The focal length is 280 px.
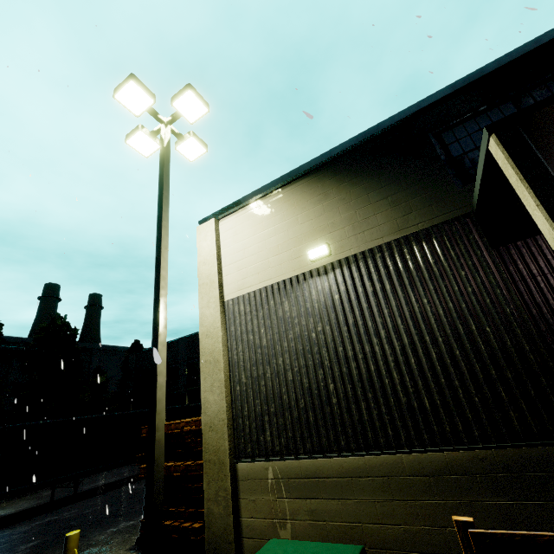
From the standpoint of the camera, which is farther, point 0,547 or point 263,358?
point 0,547

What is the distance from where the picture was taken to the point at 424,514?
3959mm

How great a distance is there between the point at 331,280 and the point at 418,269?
5.27ft

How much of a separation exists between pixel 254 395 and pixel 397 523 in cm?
308

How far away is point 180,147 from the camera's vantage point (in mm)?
7891

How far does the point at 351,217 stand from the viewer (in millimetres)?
5930

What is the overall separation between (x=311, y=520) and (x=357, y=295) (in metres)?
3.92

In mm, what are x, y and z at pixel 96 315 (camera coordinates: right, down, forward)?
(-35734, 7627, 54844)

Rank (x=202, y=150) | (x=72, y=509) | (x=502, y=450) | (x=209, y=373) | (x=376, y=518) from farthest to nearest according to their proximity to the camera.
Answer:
1. (x=72, y=509)
2. (x=202, y=150)
3. (x=209, y=373)
4. (x=376, y=518)
5. (x=502, y=450)

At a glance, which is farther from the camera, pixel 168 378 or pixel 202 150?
pixel 168 378

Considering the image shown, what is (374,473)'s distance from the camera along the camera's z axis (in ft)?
14.4

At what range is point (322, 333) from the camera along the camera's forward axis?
5500 millimetres

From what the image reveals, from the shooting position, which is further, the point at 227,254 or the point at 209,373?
the point at 227,254

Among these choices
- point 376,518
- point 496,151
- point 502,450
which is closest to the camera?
point 496,151

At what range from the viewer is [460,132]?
543cm

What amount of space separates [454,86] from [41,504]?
22765 mm

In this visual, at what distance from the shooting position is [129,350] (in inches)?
1355

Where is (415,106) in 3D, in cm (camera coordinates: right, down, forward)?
(289, -356, 576)

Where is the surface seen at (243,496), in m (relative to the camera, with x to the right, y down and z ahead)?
(-0.64, 4.23, 5.34)

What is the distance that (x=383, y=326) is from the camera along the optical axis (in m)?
4.96

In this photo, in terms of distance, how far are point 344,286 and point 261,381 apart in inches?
104

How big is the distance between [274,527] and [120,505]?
33.6 feet

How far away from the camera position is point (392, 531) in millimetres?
4078
